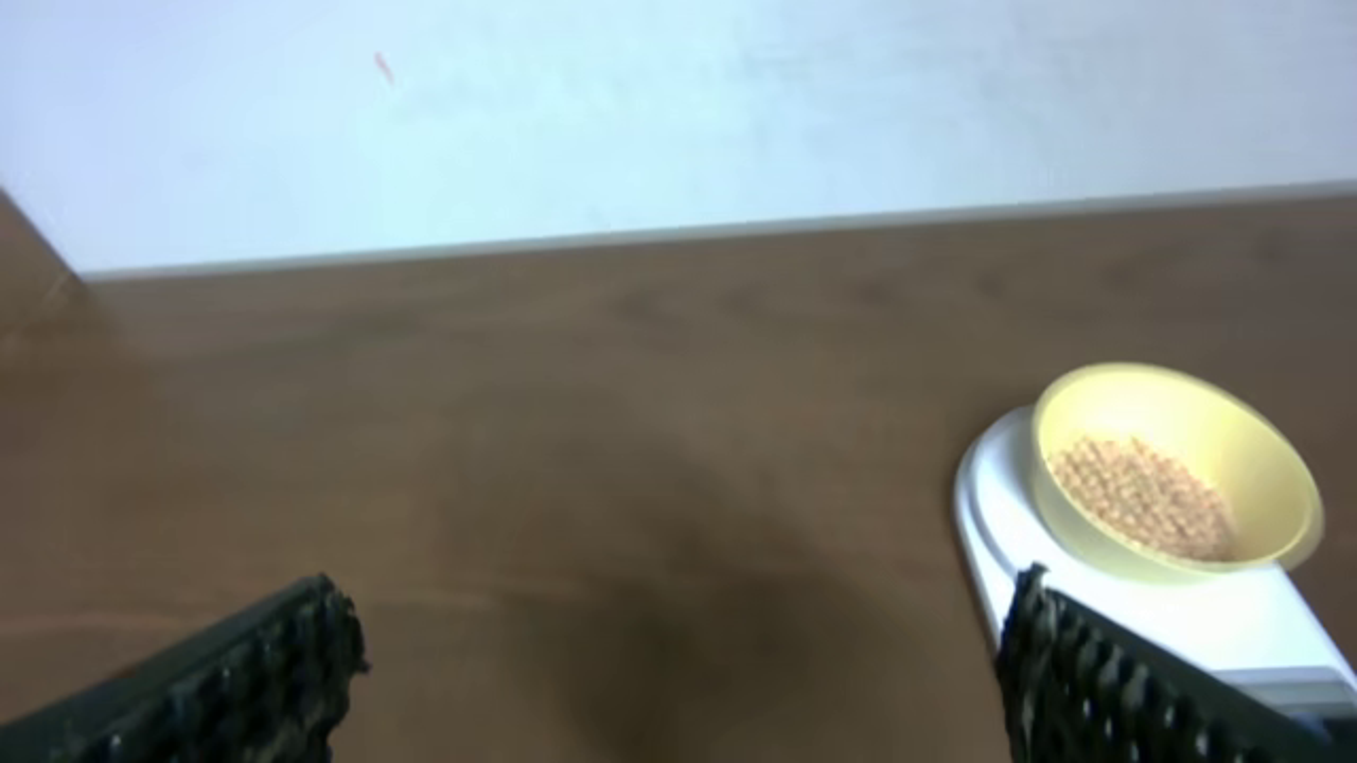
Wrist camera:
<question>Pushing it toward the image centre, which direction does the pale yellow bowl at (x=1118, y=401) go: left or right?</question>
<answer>left</answer>
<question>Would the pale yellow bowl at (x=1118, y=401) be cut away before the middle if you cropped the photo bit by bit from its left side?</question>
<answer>no</answer>
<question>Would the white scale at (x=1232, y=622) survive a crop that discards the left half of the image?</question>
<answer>yes</answer>
